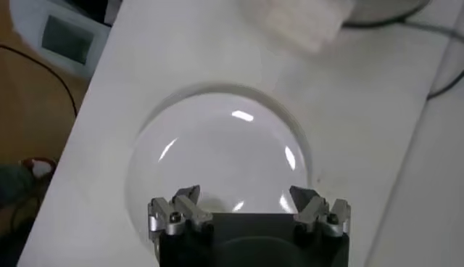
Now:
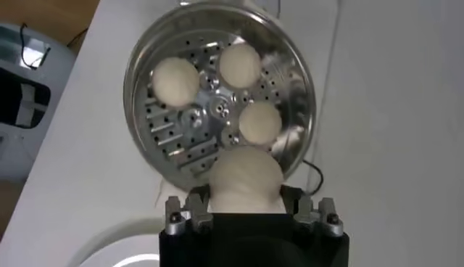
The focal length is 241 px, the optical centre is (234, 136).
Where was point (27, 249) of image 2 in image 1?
[116, 90]
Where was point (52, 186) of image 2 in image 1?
[140, 28]
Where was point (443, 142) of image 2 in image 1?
out of view
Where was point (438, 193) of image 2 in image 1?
out of view
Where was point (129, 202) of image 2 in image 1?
[216, 60]
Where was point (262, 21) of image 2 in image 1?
out of view
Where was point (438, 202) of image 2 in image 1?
out of view
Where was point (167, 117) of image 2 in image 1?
out of view
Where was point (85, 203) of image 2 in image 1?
[172, 53]
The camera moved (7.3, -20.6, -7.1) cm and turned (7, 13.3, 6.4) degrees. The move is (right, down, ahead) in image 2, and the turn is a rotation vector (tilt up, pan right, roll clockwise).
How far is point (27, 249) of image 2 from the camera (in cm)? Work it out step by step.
Same point in image 1: (116, 90)
Lens distortion: small
Corrected for the turn = (116, 90) rotated by (-7, -13.3, -6.4) degrees = (35, 134)
Shift in y = 134 − 249 = -115 px
Pixels from centre = 134 − 136 = -2 px
Depth = (focal length × move down − pixels from centre × move ahead) ÷ shift = (241 × (-20.6) − (-2) × (-7.1)) ÷ (-115) = (-4964.6 − 14.2) ÷ (-115) = -4978.8 ÷ (-115) = 43.3 cm
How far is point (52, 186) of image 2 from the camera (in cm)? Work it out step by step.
Same point in image 1: (140, 28)
Lens distortion: small
Corrected for the turn = (140, 28) rotated by (-7, -13.3, -6.4) degrees = (63, 65)
Shift in y = 65 − 186 = -121 px
Pixels from centre = 65 − 136 = -71 px
Depth = (focal length × move down − pixels from centre × move ahead) ÷ shift = (241 × (-20.6) − (-71) × (-7.1)) ÷ (-121) = (-4964.6 − 504.1) ÷ (-121) = -5468.7 ÷ (-121) = 45.2 cm
